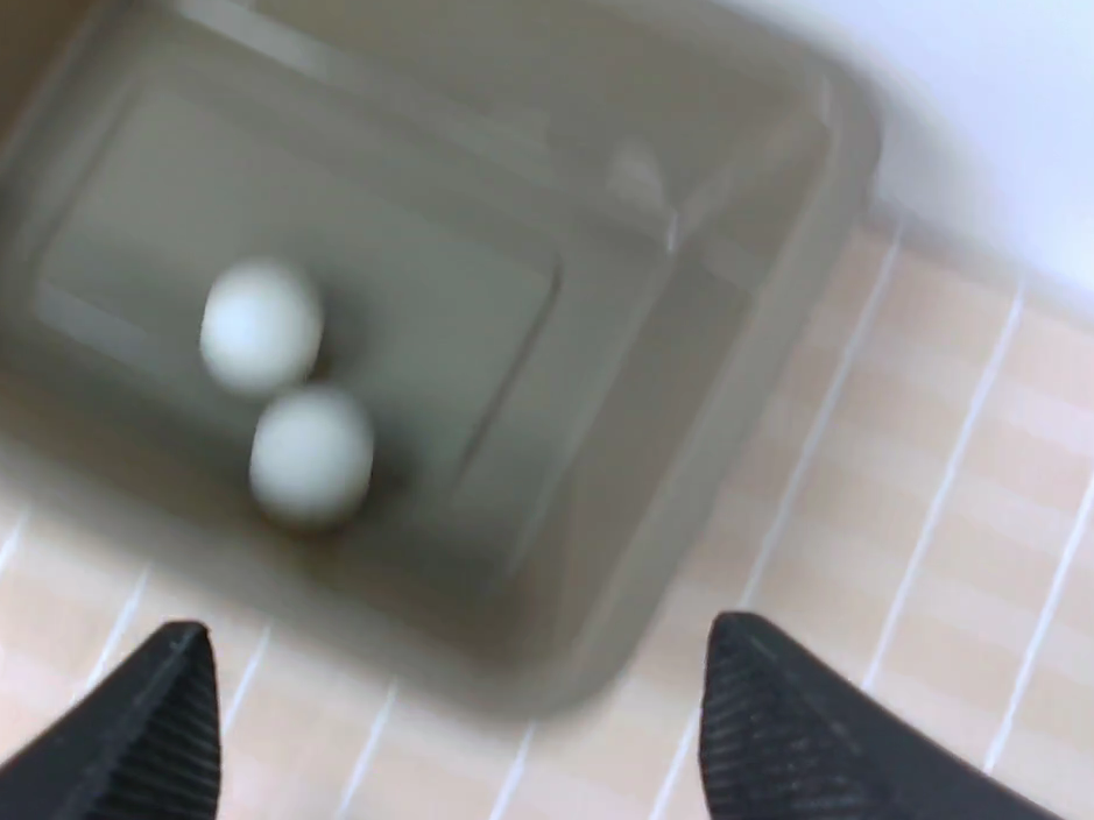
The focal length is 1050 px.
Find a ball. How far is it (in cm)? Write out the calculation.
Location: (263, 309)
Edge pixels: (261, 257), (261, 396)
Size in pixels = 396 − 257 = 139 px
Real size ≈ 4.7 cm
Distance = focal length × real size ÷ size in pixels = 1050 × 4.7 ÷ 139 = 35.5 cm
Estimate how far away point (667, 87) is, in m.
0.32
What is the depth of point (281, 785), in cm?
35.0
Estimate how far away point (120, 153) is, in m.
0.39
